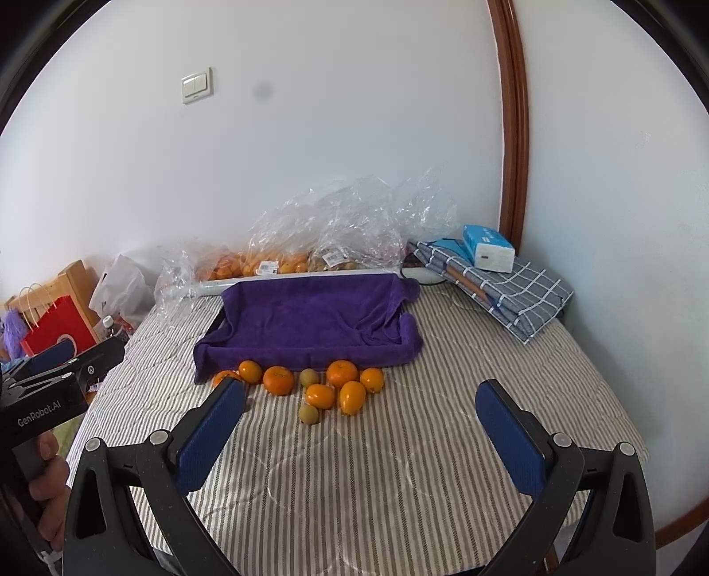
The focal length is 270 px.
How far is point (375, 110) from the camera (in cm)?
52.8
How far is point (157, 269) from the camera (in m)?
0.686
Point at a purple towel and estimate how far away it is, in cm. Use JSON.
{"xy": [294, 322], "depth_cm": 46.6}
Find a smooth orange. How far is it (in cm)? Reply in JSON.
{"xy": [340, 371], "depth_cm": 34.2}
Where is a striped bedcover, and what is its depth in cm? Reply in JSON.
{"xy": [404, 487], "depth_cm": 23.1}
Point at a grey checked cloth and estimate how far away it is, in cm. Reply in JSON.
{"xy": [523, 298], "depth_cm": 43.7}
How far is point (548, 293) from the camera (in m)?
0.452
